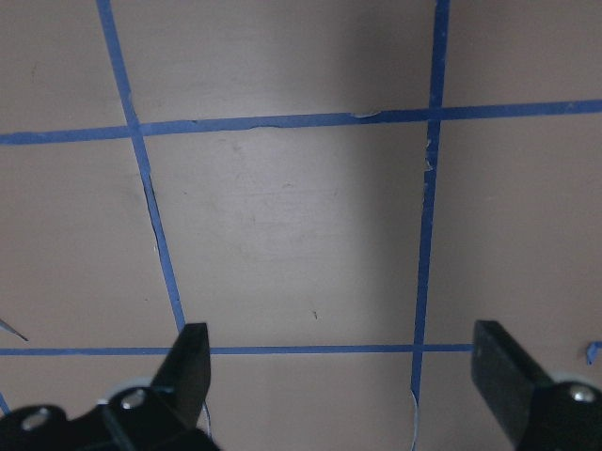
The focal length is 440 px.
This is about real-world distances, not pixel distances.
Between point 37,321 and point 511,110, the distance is 49.1 centimeters.
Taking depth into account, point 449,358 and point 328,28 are 33.5 centimeters apart.
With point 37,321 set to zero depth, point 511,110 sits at -12.2 centimeters.
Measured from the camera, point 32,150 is 36.9 centimeters away.
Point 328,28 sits 31.4 centimeters from the camera.
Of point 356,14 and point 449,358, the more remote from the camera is point 449,358.
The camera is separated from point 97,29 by 32.2 centimeters.
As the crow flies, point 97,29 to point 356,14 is 18.9 centimeters.
